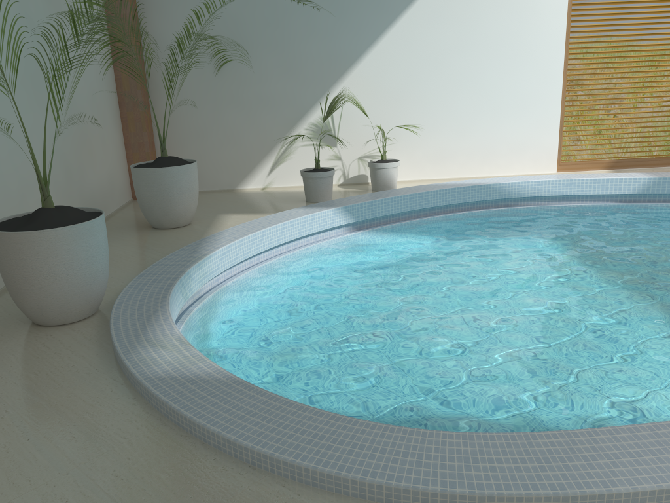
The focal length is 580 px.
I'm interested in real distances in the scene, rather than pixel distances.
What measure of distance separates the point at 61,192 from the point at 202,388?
11.7 feet

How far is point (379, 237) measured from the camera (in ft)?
20.5

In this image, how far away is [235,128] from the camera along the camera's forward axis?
763 cm

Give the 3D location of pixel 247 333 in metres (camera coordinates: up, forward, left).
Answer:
(-0.57, 4.01, 0.60)

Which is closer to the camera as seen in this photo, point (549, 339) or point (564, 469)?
point (564, 469)

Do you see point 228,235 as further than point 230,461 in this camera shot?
Yes

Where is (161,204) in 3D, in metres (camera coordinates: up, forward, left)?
(0.47, 5.75, 1.72)

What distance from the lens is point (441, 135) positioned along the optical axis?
777 cm

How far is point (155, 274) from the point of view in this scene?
4.26 metres

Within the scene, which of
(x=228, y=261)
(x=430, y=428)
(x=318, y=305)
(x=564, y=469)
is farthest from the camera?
(x=228, y=261)

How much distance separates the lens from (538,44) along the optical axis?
24.6ft

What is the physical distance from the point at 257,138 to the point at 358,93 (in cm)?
145

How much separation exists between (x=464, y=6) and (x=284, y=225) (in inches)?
154

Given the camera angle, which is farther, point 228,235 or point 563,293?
point 228,235

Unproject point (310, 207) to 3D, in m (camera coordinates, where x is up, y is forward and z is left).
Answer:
(0.47, 6.24, 0.26)

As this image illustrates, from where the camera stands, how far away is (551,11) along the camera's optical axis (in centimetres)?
739

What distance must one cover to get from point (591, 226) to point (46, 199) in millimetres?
5325

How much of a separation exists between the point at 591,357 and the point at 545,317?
1.98ft

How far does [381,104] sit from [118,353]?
5.49m

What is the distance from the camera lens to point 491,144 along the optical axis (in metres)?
7.84

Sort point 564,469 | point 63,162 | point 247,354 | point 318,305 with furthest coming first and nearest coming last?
point 63,162 → point 318,305 → point 247,354 → point 564,469

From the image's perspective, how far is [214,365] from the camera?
9.38 feet

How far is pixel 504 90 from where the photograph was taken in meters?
7.65
